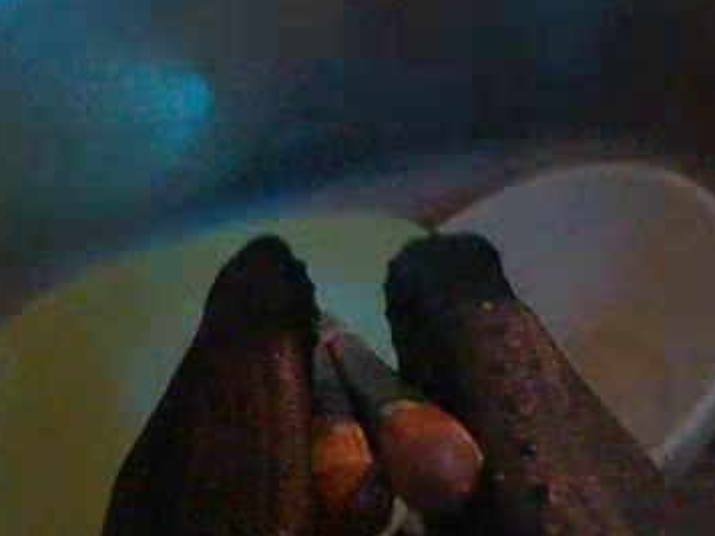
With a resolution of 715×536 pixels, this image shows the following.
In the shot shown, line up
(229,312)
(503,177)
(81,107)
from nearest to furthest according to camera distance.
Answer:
(229,312), (81,107), (503,177)

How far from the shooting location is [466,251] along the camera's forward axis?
89mm

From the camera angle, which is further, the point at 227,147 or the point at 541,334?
the point at 227,147

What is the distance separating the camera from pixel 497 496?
0.214 feet

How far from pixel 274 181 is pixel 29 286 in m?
0.130

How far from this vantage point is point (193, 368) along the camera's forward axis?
75 mm

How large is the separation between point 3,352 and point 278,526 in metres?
0.334

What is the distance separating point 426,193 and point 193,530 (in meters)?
0.383

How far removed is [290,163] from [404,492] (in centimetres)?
35.1

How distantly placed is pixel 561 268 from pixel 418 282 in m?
0.252

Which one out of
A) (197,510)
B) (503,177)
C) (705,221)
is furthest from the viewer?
(503,177)

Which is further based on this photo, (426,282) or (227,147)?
(227,147)

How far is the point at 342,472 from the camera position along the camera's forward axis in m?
0.072

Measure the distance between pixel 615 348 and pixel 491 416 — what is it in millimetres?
239

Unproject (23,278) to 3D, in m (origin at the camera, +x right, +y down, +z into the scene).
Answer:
(-0.156, 0.005, 0.368)

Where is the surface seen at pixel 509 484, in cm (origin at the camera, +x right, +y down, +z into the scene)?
(1.2, 1.7, 6.5)

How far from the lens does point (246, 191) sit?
408 millimetres

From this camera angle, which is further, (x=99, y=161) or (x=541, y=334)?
(x=99, y=161)

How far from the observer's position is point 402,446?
0.229 ft

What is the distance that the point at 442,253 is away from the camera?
0.089 meters

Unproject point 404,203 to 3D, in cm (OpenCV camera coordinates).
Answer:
(2.4, -3.4, 43.1)

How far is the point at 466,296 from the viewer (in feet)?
0.263

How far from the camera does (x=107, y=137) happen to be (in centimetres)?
36.7
